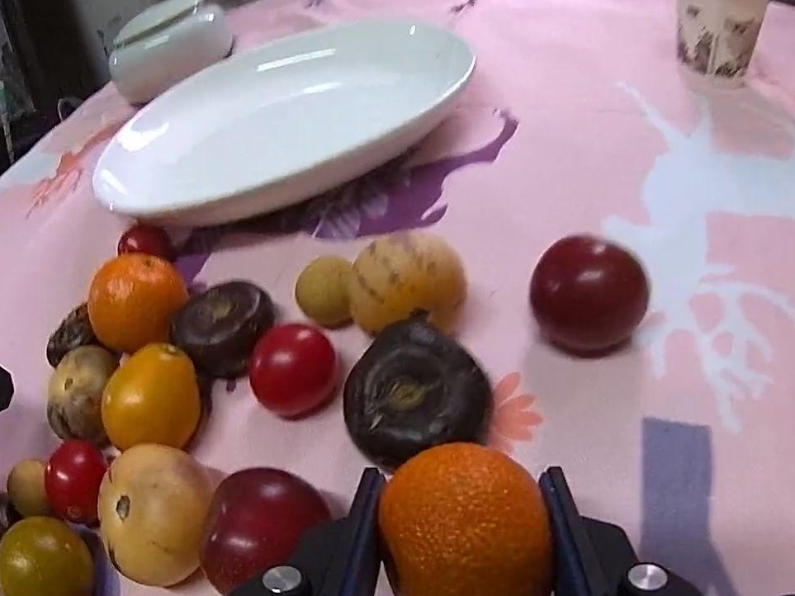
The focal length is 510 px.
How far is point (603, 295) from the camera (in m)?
0.153
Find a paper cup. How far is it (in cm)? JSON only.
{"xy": [722, 2], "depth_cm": 23.3}
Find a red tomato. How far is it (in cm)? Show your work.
Location: (291, 368)
Endpoints: (293, 324), (293, 416)
Apparent size = 416 - 324 = 92 px
True size ≈ 3.1 cm
Depth = focal length * true size / apparent size = 510 * 3.1 / 92 = 17.2 cm
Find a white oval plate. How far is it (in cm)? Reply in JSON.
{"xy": [291, 118], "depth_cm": 29.9}
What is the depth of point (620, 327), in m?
0.159
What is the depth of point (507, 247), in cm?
20.9
